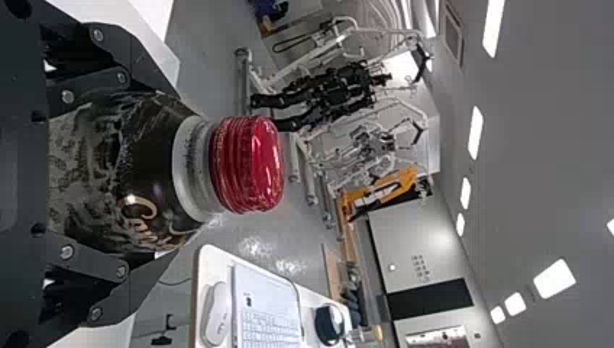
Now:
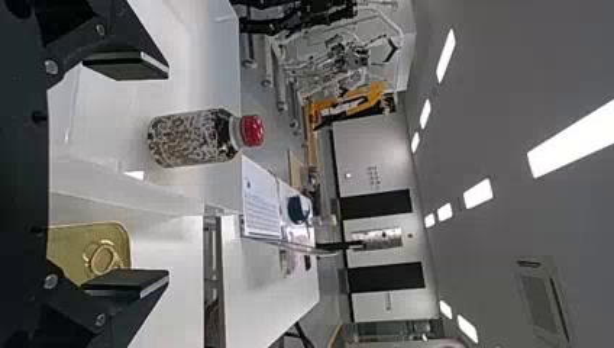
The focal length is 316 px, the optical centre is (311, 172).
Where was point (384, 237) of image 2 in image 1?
[445, 339]
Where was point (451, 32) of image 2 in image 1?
[475, 109]
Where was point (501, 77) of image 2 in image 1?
[545, 144]
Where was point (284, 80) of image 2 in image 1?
[312, 174]
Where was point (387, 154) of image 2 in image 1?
[431, 241]
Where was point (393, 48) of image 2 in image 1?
[418, 130]
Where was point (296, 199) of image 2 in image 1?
[324, 310]
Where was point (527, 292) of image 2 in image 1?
out of view
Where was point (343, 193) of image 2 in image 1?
[390, 288]
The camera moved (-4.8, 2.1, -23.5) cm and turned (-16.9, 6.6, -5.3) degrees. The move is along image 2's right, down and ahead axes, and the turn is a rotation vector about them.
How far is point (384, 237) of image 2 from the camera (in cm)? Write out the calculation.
Same point in image 1: (445, 339)
Lens distortion: small
Corrected for the turn = (445, 339) rotated by (16.9, -6.6, 5.3) degrees = (383, 238)
Disparity in x = 383 − 384 = -1 px, too small to triangulate
Depth by eye ≈ 782.9 cm
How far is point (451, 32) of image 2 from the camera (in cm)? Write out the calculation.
Same point in image 1: (475, 109)
Lens distortion: small
Corrected for the turn = (475, 109) rotated by (16.9, -6.6, 5.3) degrees = (454, 25)
Disparity in y = 25 − 32 = -7 px, too small to triangulate
Depth by eye ≈ 459.3 cm
